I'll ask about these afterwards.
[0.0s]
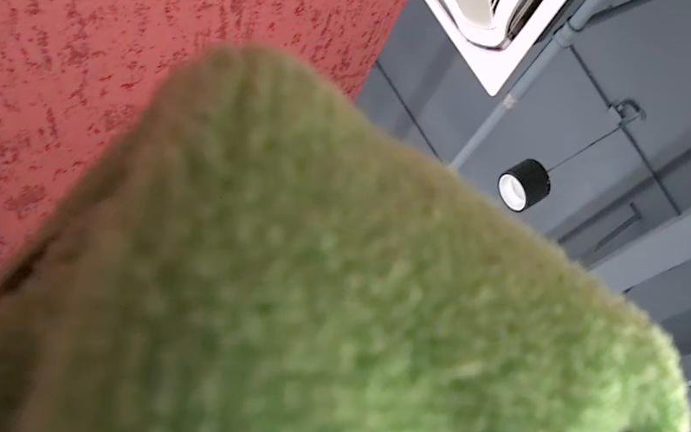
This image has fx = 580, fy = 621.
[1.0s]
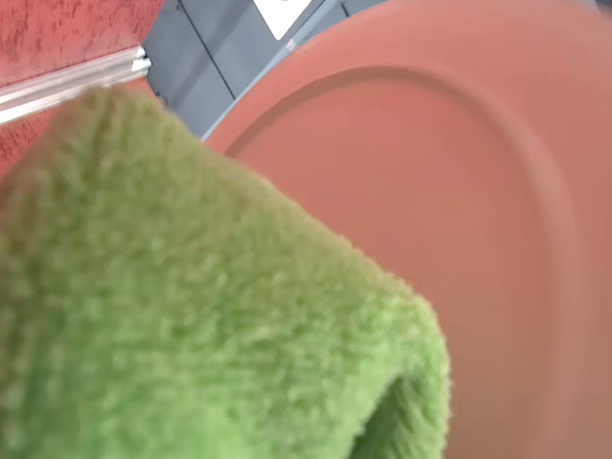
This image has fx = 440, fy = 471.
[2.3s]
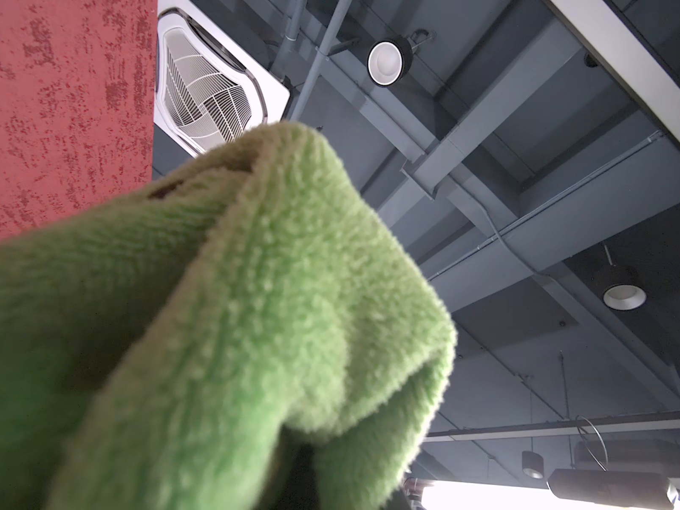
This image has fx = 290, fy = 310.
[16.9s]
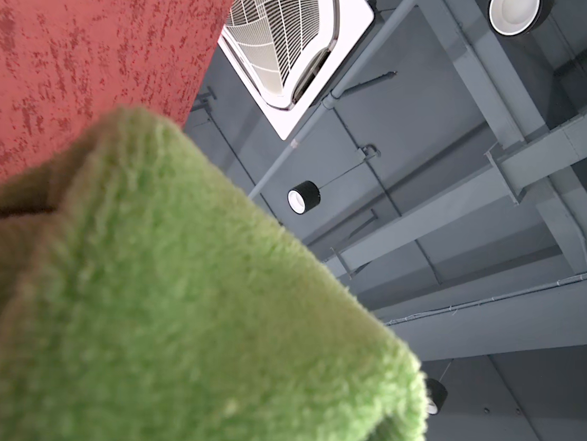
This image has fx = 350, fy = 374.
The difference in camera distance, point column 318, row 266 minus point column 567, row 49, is -167.9 centimeters.
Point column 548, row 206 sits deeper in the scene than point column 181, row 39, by 111.9 centimeters.
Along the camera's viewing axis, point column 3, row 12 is 34.1 centimeters out.
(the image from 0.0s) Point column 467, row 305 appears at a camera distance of 6.1 centimeters.
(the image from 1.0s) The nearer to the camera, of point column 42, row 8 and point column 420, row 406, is point column 420, row 406.
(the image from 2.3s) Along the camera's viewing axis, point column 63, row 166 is 39.0 centimeters out.
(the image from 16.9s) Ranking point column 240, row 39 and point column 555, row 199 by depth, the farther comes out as point column 240, row 39.
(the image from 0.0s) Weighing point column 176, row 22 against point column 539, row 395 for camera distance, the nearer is point column 539, row 395.
